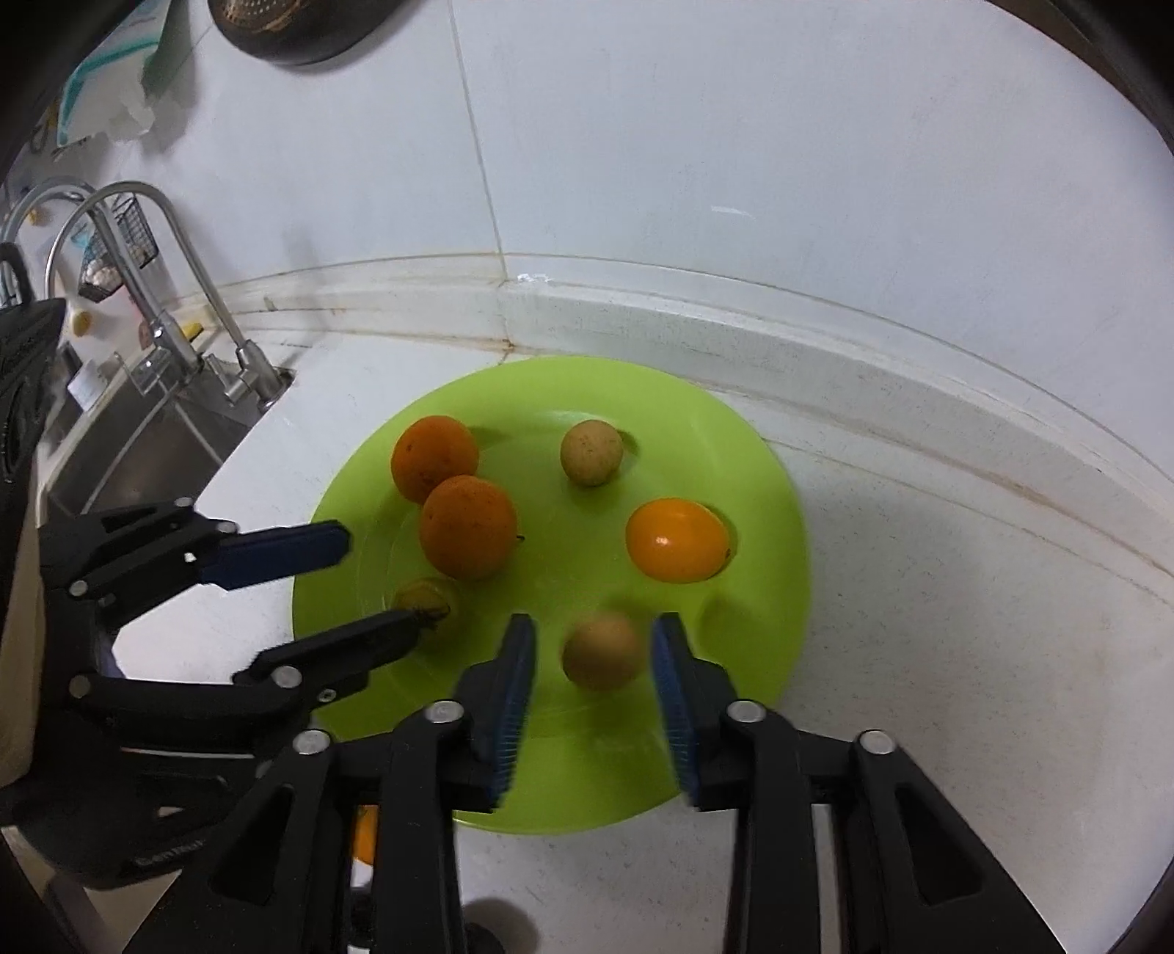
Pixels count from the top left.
Prompt: Work out how far the speckled yellow-brown fruit @ (x=605, y=654) is from the camera's viewpoint. Tell me briefly.
Response: The speckled yellow-brown fruit @ (x=605, y=654) sits about 126 mm away.

Prompt: Planning a pinch grasp on the yellow fruit @ (x=679, y=541): how wide is it? Tell me briefly.
Response: The yellow fruit @ (x=679, y=541): about 37 mm.

Prompt: Wider than 39 mm? I mean the tan-yellow fruit @ (x=593, y=445).
Response: no

Prompt: Depth to the yellow fruit @ (x=679, y=541), please. Tell me briefly.
Response: Close to 150 mm.

